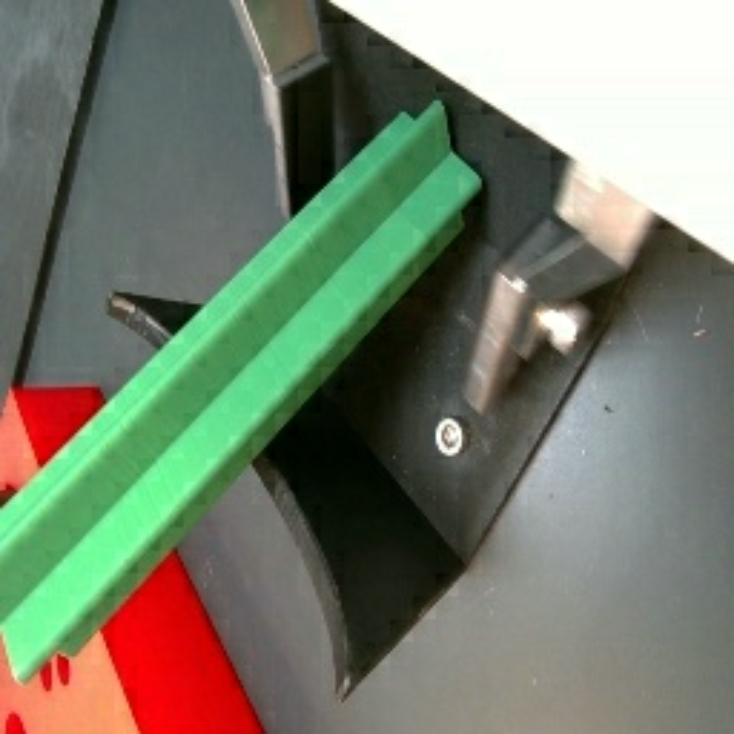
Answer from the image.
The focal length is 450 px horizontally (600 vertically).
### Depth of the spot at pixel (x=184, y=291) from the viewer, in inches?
9.7

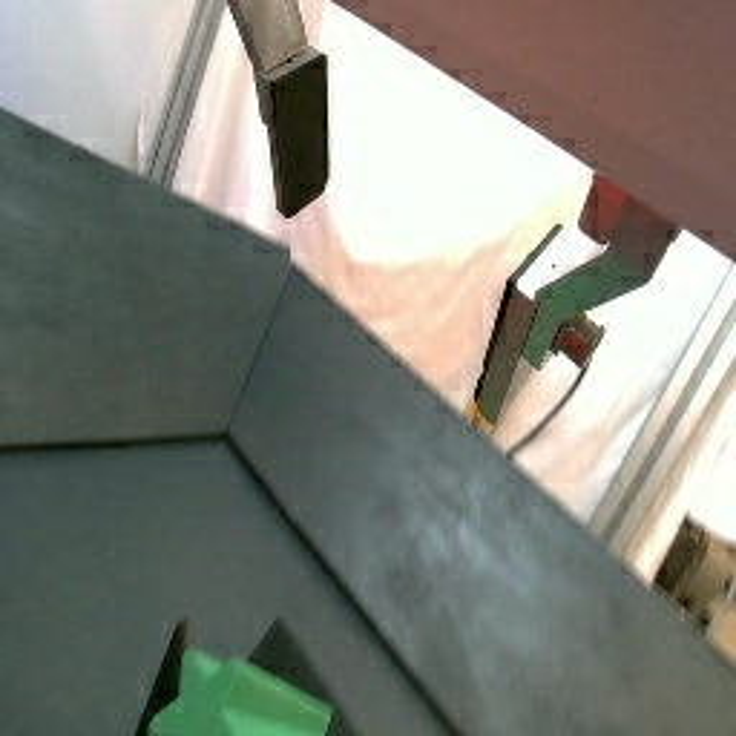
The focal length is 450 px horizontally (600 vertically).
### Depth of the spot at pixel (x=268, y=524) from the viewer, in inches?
17.9

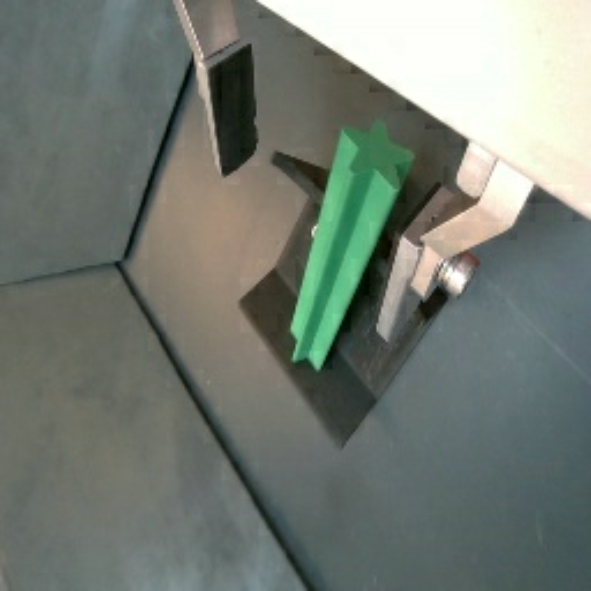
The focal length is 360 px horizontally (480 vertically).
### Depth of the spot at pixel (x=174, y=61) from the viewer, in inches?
13.6

